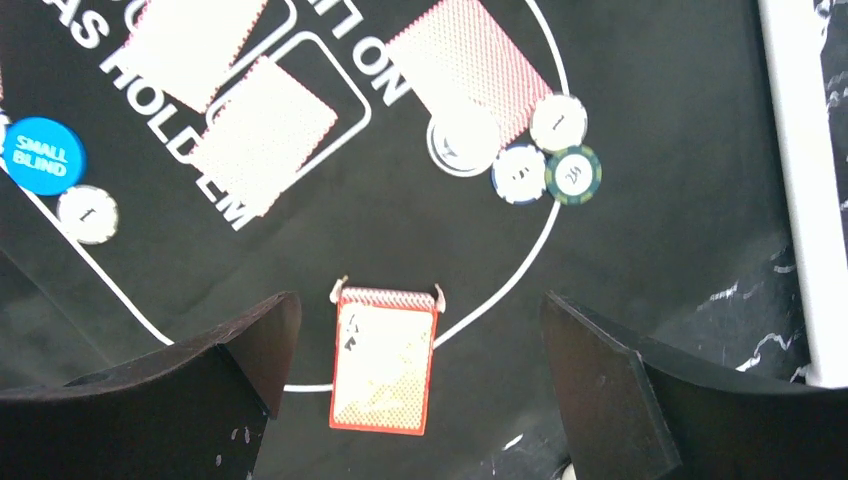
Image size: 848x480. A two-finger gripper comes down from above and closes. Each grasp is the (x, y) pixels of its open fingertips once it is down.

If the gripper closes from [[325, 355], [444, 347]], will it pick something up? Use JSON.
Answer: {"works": true}

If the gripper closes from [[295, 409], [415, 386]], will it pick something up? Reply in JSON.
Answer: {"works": false, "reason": "finger_hits_object"}

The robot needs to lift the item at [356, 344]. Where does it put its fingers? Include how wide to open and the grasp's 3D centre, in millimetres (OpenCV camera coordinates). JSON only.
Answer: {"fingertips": [[323, 347], [445, 357]], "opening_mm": 86, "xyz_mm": [-28, 77, 307]}

